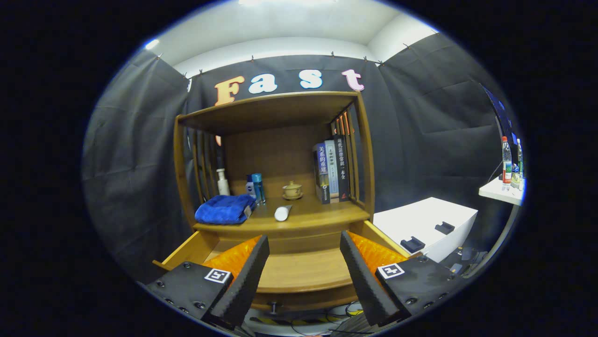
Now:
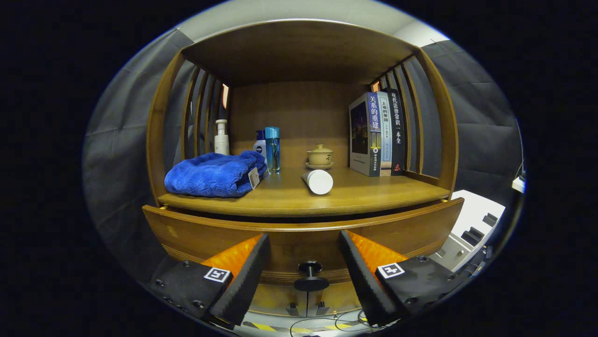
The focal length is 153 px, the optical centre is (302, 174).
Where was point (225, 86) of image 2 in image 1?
[217, 136]
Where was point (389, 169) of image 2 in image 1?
[337, 198]
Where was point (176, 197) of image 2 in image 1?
[204, 225]
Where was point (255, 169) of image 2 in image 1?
[248, 206]
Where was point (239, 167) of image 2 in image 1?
[239, 208]
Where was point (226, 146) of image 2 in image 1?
[227, 188]
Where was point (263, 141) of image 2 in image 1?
[252, 183]
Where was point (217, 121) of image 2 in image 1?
[218, 170]
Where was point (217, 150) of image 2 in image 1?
[221, 191]
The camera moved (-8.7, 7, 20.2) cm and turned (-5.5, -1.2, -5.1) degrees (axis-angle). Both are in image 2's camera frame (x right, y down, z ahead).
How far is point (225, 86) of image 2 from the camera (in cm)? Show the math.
In image 1: (217, 136)
Lens distortion: too large to triangulate
Depth by eye: about 42.6 cm
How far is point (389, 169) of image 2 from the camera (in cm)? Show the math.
In image 1: (337, 198)
Lens distortion: too large to triangulate
Depth by eye: about 34.4 cm
